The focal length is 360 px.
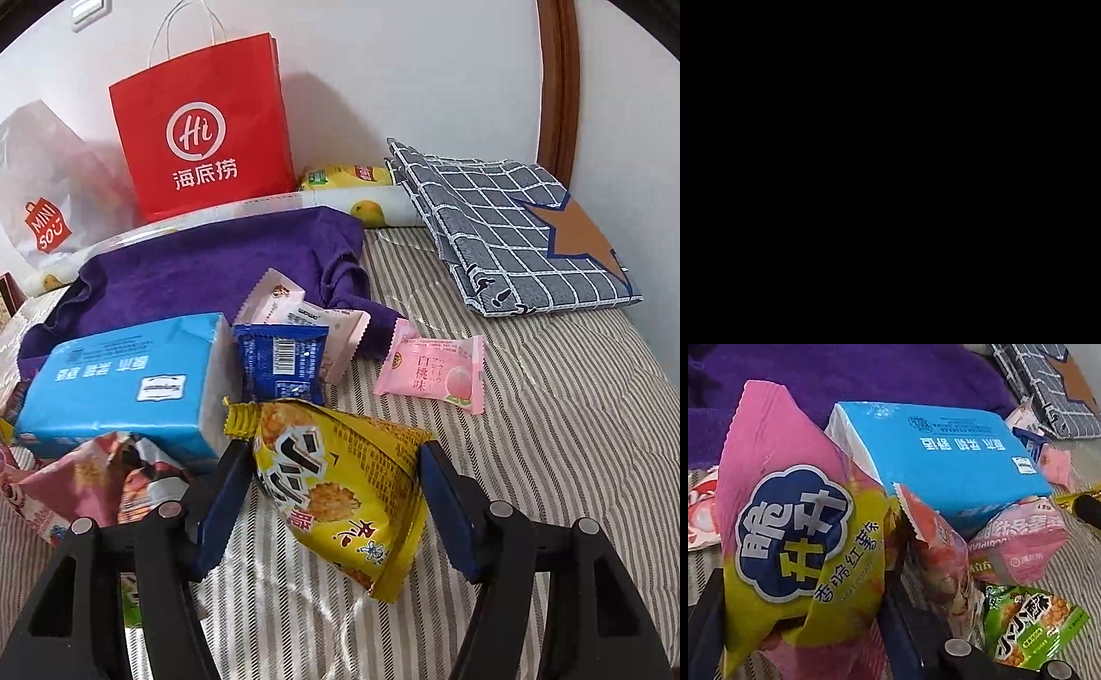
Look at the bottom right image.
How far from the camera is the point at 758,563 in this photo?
0.091 meters

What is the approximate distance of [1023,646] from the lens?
188 millimetres

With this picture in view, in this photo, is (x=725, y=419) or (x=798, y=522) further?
(x=725, y=419)

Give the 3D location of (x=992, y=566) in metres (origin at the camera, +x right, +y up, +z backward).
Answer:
(0.060, -0.032, -0.208)

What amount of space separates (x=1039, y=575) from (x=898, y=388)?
0.230 meters

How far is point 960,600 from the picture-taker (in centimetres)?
17.1

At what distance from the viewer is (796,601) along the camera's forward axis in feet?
0.306

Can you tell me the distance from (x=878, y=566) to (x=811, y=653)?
0.036 metres

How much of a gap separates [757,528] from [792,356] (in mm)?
268

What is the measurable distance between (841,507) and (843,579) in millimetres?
20

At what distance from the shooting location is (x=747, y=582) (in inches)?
3.60

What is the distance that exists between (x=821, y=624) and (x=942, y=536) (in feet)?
0.244

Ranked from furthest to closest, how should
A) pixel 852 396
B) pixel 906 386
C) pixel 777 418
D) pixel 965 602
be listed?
pixel 906 386, pixel 852 396, pixel 965 602, pixel 777 418

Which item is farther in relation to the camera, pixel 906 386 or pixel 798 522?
pixel 906 386

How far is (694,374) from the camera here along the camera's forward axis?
206 millimetres

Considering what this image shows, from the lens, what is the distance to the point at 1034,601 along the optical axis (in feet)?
0.656

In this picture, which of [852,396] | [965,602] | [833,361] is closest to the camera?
[965,602]

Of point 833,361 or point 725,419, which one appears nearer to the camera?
point 725,419

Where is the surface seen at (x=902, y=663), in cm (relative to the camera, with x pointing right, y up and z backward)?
(0.3, -3.9, -8.6)

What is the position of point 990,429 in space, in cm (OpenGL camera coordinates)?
(7.5, 6.0, -25.8)

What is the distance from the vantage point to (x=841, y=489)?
3.86 inches

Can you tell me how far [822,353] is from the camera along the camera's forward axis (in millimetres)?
329

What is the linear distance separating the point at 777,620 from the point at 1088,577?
0.323m
